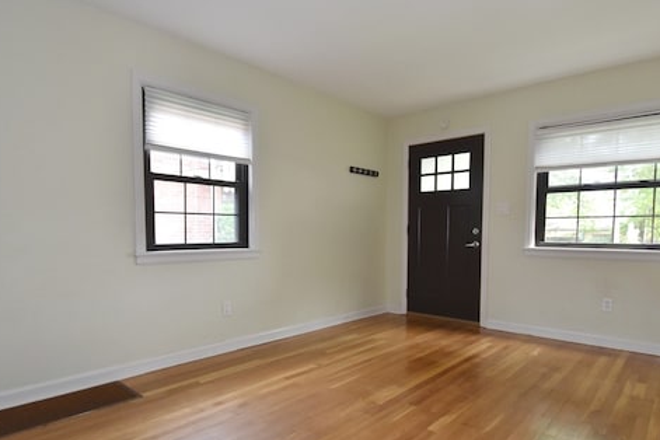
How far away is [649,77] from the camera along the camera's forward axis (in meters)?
3.43

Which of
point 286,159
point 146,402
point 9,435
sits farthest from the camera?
point 286,159

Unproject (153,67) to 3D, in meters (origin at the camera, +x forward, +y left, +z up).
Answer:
(3.04, 1.34, 1.14)

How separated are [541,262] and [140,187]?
3.81 metres

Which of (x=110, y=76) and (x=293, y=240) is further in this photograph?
(x=293, y=240)

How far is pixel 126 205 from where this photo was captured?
287 centimetres

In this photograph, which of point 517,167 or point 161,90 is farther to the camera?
point 517,167

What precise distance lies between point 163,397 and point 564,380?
2.80 m

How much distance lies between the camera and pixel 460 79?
12.8 ft

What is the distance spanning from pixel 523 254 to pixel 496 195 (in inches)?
27.5

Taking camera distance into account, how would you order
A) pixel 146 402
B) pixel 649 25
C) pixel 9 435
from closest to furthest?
pixel 9 435 < pixel 146 402 < pixel 649 25

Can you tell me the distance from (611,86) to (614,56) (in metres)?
0.32

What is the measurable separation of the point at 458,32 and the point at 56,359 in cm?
365

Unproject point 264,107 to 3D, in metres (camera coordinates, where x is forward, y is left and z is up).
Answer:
(3.79, 0.63, 1.07)

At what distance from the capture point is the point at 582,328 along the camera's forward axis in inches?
145

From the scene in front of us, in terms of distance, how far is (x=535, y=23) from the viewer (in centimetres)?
286

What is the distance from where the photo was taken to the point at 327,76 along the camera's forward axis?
392 cm

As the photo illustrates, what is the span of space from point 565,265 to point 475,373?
1.72 meters

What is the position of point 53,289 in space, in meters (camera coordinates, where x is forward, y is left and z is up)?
(2.53, 1.78, -0.46)

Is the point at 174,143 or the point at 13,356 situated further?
the point at 174,143

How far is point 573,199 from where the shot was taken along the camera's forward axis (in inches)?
152

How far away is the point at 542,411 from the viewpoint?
225 cm

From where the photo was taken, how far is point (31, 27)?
2.51m
